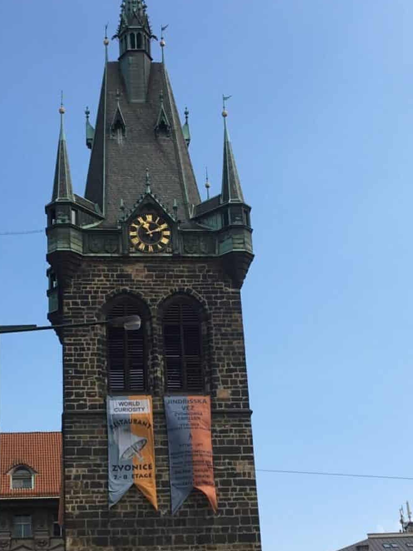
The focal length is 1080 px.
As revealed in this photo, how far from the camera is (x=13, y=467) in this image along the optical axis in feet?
217

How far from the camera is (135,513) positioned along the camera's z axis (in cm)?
4487

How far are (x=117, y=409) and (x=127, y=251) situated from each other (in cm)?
790

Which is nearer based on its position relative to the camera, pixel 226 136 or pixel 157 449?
pixel 157 449

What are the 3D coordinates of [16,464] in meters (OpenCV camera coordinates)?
(-11.84, 11.78, 66.48)

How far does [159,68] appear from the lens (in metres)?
59.1

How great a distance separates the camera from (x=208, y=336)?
49.1 m

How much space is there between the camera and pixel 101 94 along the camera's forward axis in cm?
5806

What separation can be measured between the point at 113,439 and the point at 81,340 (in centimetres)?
473

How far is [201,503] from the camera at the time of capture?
149 ft

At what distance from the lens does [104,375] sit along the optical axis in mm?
47338

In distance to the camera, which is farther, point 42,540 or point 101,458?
point 42,540

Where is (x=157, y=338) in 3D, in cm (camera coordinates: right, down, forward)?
(-221, 282, 4853)

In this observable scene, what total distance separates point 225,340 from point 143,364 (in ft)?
12.7

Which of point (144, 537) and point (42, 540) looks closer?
point (144, 537)

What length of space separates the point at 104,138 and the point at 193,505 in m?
20.0

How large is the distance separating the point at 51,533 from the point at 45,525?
23.3 inches

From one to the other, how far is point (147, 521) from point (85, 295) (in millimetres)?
10735

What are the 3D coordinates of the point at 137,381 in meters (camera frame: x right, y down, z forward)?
(-3.05, 4.68, 47.92)

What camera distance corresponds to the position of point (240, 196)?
52917mm

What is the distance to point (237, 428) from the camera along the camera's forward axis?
155 feet
